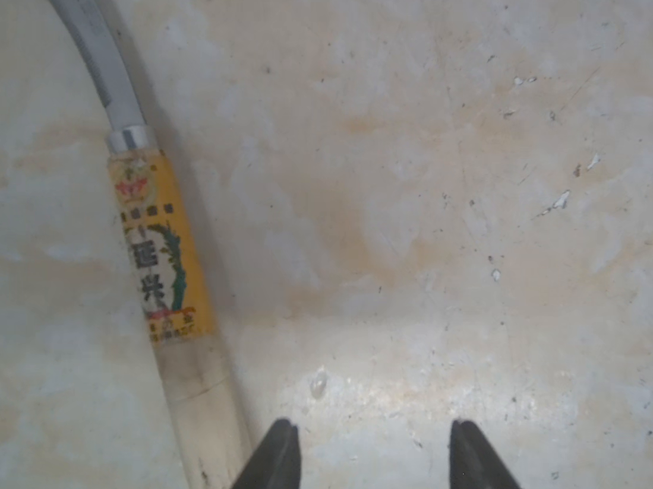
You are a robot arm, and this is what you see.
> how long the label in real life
Roughly 6.3 centimetres.
